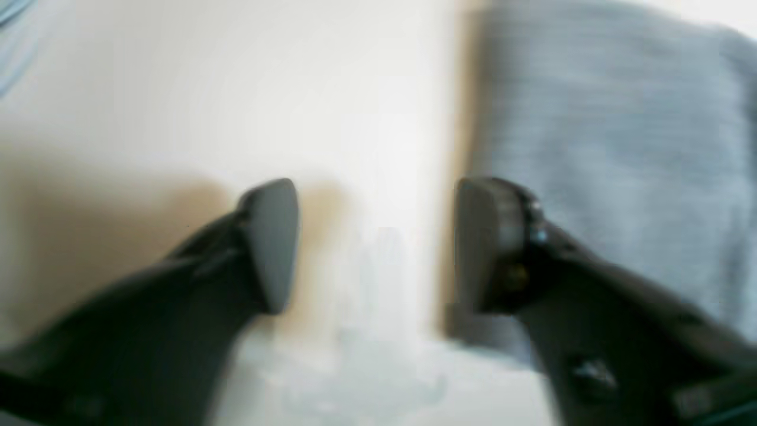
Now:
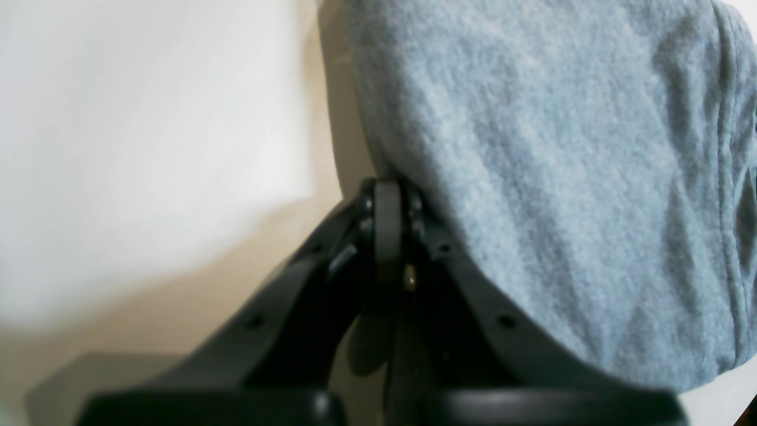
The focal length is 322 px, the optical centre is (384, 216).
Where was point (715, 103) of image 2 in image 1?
out of view
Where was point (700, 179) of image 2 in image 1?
out of view
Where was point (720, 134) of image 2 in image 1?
out of view
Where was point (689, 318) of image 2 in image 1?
out of view
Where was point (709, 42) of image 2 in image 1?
out of view
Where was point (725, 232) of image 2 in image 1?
out of view
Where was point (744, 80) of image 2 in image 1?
out of view
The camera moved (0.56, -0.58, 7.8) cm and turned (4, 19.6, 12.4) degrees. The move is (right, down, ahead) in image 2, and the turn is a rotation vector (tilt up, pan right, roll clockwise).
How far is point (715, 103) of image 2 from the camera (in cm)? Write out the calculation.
Same point in image 1: out of view, so can't triangulate
Depth by eye ≈ 17.6 cm
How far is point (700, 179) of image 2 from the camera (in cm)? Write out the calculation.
Same point in image 1: out of view, so can't triangulate
Depth by eye ≈ 17.3 cm
